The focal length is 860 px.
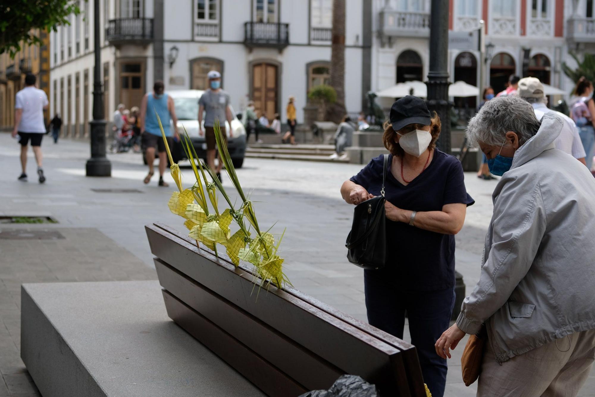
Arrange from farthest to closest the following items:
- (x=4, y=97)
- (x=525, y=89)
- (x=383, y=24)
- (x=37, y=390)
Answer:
(x=4, y=97) > (x=383, y=24) > (x=525, y=89) > (x=37, y=390)

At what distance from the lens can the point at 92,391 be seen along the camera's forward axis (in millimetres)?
3227

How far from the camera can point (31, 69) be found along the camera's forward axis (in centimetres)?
6359

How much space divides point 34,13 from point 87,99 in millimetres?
40737

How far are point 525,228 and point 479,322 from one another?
365mm

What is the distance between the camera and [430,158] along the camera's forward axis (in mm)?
3717

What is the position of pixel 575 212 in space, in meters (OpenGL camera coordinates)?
(0.84, -0.04, -2.59)

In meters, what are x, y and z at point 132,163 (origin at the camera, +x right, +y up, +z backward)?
(-4.50, 0.95, -23.41)

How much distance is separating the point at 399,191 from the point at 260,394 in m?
1.12

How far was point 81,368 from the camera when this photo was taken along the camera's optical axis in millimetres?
3402

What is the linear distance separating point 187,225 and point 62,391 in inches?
36.5

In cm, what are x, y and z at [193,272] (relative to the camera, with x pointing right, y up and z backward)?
(-45, -32, -373)

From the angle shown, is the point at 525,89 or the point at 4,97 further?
the point at 4,97

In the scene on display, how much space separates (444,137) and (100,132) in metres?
11.6

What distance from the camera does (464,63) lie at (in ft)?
144

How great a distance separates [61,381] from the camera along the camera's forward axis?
12.4 feet

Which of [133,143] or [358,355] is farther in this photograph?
[133,143]

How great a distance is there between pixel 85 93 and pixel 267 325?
1906 inches

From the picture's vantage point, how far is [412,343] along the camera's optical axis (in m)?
3.81

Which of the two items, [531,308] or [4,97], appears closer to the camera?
[531,308]

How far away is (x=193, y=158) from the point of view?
3.24 m

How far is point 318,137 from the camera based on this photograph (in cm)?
3341

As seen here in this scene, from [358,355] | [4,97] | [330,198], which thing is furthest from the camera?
[4,97]
